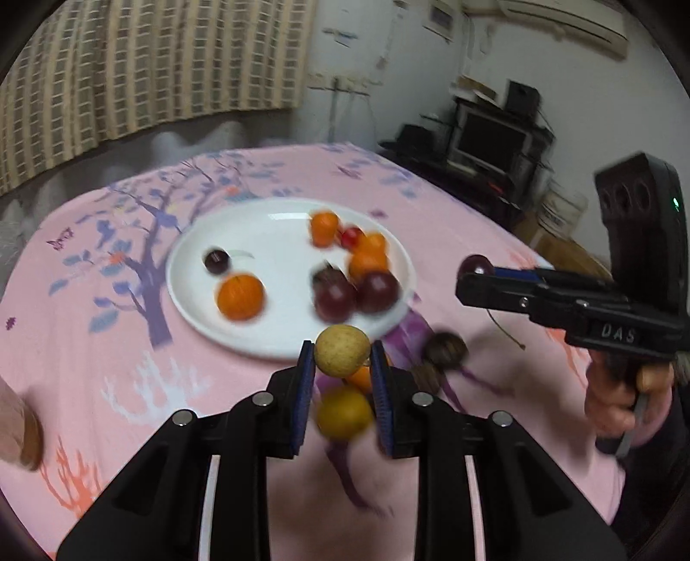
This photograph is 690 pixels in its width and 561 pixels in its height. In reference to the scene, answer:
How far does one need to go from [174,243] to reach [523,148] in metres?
1.51

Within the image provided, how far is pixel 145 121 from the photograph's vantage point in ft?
1.88

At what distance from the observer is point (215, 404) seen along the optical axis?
16.9 centimetres

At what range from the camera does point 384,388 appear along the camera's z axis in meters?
0.09

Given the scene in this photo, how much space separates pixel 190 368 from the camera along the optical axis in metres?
0.18

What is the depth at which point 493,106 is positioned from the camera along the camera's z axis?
40.05 inches

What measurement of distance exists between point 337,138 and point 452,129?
2.516 feet

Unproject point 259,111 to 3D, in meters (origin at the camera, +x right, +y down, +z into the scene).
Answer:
(-0.338, -0.713, 0.893)

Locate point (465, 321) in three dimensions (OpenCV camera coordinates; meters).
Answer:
(0.137, 0.041, 0.268)

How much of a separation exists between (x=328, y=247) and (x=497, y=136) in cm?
140.6

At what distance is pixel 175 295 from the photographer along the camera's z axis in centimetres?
19.3

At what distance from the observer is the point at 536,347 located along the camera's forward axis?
0.794 ft

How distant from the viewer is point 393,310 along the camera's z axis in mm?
225

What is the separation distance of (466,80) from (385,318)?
1.53 meters

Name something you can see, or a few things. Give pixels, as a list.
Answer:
- white plate (241,341)

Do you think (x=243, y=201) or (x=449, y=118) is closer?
(x=243, y=201)

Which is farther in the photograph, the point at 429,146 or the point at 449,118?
the point at 449,118

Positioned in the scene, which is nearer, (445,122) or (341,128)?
(341,128)
